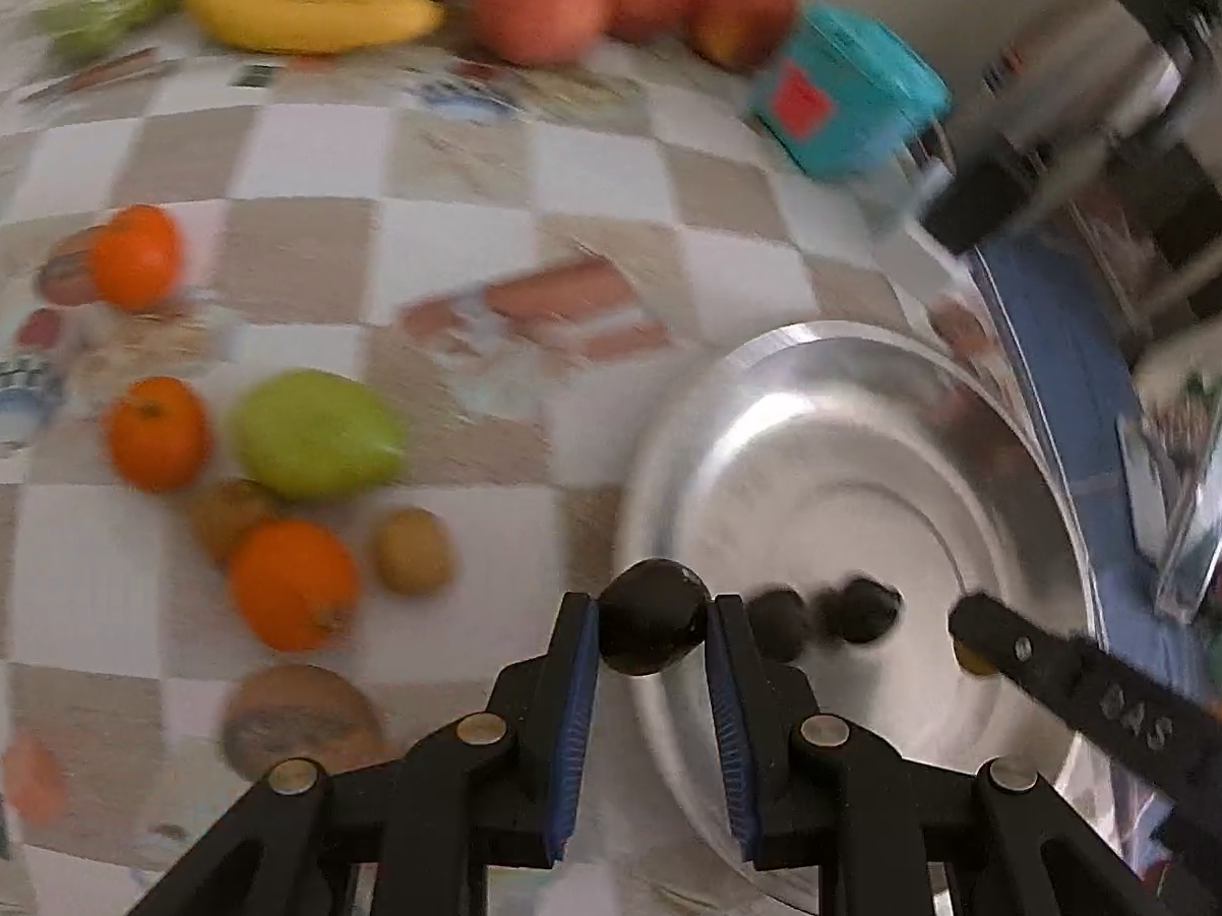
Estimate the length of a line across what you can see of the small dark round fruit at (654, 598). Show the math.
Actual size: about 2.4 cm
Endpoints: (654, 558), (654, 673)
Size in pixels = 673 - 558 = 115 px
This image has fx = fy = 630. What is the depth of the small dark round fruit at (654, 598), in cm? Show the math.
Depth = focal length * actual size / size in pixels = 630 * 2.4 / 115 = 13.1 cm
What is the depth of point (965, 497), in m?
0.275
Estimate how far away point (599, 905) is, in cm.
15.7
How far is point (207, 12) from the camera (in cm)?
20.7
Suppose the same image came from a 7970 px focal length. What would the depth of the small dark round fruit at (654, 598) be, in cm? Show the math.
Depth = focal length * actual size / size in pixels = 7970 * 2.4 / 115 = 166.3 cm
